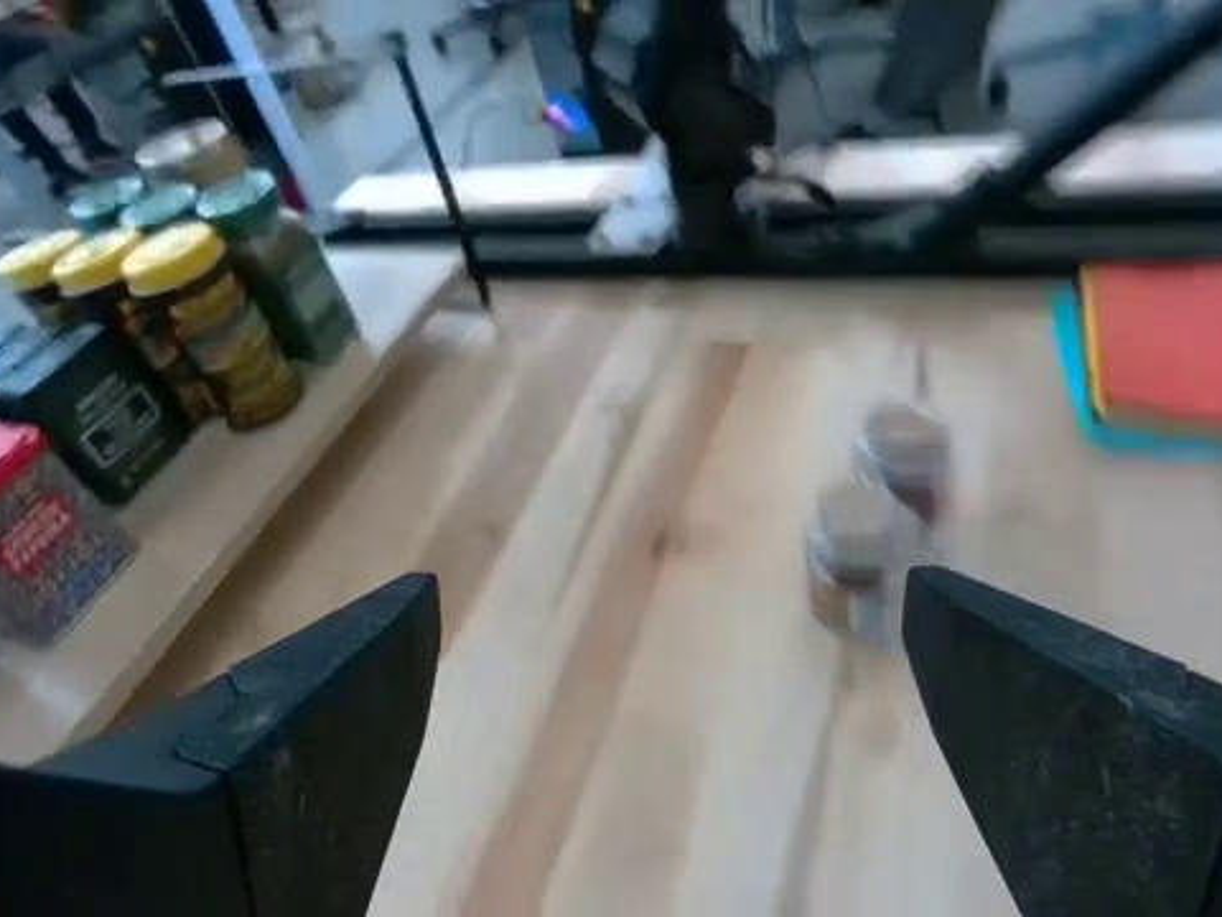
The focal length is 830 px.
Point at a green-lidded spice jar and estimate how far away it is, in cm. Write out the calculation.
Pixel: (286, 271)
Edges: (230, 182), (337, 352)
Span in pixels = √((337 - 230)² + (352 - 182)²) = 201 px
Physical span ≈ 10.9 cm
Depth = focal length · physical span / span in pixels = 830 · 10.9 / 201 = 45.0 cm
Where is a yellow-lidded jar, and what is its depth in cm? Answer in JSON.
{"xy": [26, 263], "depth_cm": 43.9}
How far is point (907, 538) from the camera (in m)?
0.315
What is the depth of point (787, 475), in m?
0.412
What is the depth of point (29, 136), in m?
3.269
